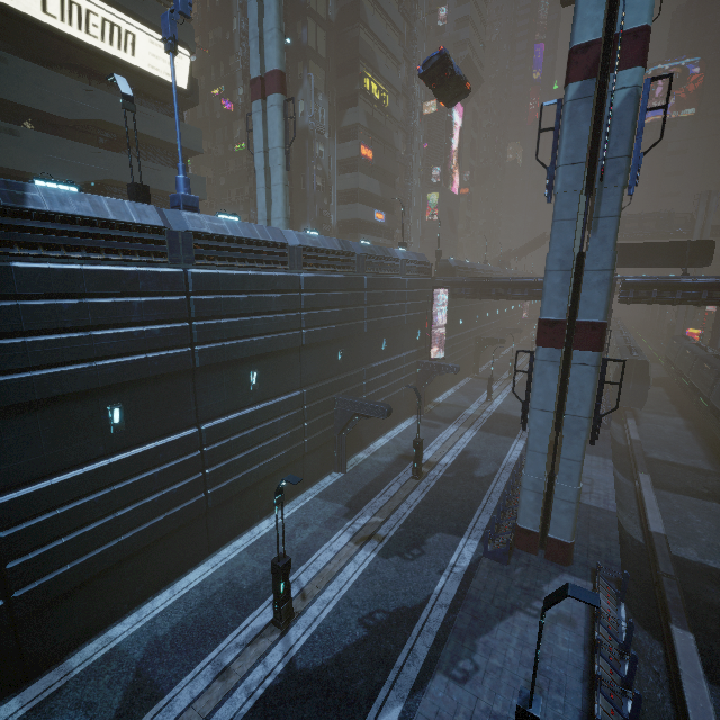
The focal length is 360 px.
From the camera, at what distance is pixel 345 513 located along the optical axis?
60.2 feet

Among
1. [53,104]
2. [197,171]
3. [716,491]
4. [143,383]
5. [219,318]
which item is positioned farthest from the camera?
[197,171]

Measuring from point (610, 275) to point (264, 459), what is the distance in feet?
53.0

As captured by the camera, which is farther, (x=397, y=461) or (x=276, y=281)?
(x=397, y=461)

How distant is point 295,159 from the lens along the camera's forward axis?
33594 mm

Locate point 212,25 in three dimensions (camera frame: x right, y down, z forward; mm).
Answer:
(-14922, -33759, 36312)

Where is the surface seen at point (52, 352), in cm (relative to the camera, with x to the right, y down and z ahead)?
(-845, -20, 989)

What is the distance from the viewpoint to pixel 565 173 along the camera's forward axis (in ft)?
41.5

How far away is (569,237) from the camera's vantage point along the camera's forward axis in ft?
42.4

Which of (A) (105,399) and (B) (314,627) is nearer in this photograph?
(A) (105,399)

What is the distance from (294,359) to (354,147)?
93.2 feet

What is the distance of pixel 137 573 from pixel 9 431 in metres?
6.78

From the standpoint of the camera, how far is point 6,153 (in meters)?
16.9

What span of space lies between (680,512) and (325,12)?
154 feet

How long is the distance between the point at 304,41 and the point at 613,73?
97.3 ft

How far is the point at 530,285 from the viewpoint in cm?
3000

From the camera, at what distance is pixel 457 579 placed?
563 inches

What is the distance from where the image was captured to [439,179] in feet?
194

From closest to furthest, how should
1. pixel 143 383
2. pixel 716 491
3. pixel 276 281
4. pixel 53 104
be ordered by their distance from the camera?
1. pixel 143 383
2. pixel 276 281
3. pixel 53 104
4. pixel 716 491

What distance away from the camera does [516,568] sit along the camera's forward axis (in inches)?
586

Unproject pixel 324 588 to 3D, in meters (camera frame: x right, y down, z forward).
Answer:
(-1.37, 8.82, 13.87)

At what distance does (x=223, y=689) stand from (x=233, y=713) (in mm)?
769

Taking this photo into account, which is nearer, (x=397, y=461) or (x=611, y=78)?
(x=611, y=78)
